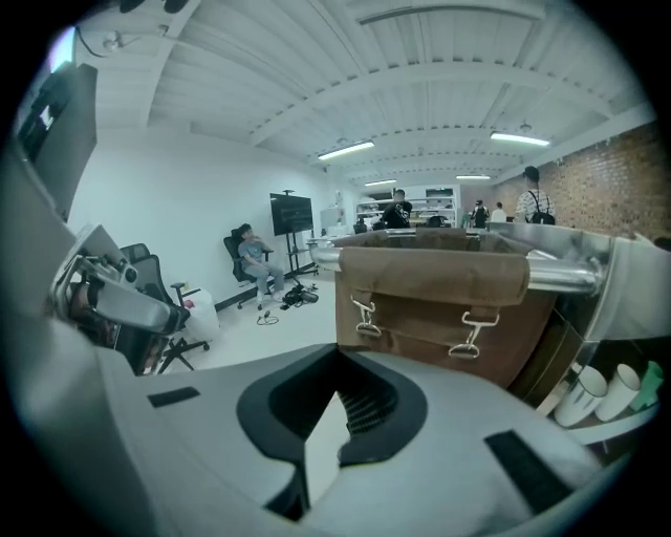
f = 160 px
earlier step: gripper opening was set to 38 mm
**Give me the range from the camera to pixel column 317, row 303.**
Somewhere near 8.3 ft.

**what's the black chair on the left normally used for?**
it's normally used for sitting on, like at a desk.

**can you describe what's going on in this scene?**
it's a wide fisheye view of a bright indoor workspace with white walls, a ribbed white ceiling and a brick wall on the right. a large brown fabric bag or bin with metal clips hangs from a metal frame up close, with part of the gripper below it. someone is sitting in an office chair by the wall, and a few other people are further back.

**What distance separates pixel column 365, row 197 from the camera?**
About 16.0 ft.

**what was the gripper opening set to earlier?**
it was set to 38 mm.

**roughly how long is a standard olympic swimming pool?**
50 metres

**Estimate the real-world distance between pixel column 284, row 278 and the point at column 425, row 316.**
Somewhere around 12.0 ft.

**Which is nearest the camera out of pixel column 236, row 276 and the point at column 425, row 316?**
The point at column 425, row 316 is the nearer one.

